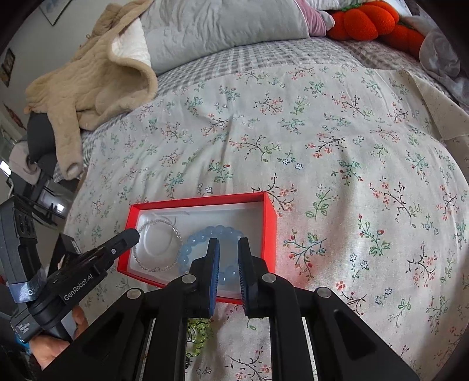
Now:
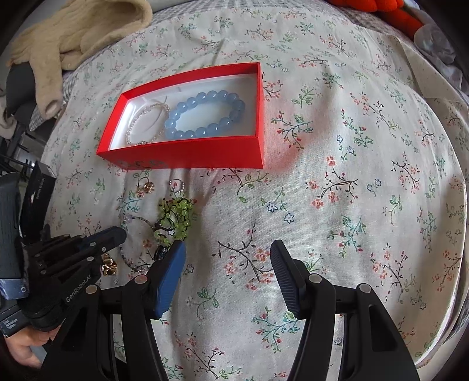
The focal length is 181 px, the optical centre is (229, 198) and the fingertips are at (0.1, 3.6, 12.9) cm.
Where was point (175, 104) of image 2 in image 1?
[185, 233]
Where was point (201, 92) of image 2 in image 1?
[209, 225]
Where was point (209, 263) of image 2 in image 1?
[223, 371]
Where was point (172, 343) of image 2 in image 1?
out of view
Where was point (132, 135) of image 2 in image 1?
[147, 256]
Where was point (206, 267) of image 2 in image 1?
[220, 373]
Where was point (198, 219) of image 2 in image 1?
[214, 338]
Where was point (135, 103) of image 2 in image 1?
[147, 216]
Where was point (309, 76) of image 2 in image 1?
[325, 170]
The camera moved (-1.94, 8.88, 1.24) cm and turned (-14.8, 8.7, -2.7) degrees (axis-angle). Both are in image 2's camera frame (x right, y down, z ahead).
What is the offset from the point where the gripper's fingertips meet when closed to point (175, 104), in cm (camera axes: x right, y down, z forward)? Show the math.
In image 1: (185, 233)
Lens distortion: too large to triangulate
Depth by eye ≈ 17.0 cm
Right of the camera ≈ -5.8 cm
Down from the camera ≈ -10.2 cm
Offset = (right, down, depth) − fingertips = (-5.8, -10.2, 17.0) − (0.1, 3.6, 12.9) = (-5.9, -13.8, 4.1) cm
If I closed now, would that point be between the fingertips? no
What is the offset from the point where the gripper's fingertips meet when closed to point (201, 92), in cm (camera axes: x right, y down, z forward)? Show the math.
In image 1: (209, 225)
Lens distortion: too large to triangulate
Depth by eye ≈ 16.5 cm
Right of the camera ≈ -2.9 cm
Down from the camera ≈ -11.2 cm
Offset = (right, down, depth) − fingertips = (-2.9, -11.2, 16.5) − (0.1, 3.6, 12.9) = (-3.0, -14.8, 3.6) cm
If I closed now, would that point be between the fingertips? no
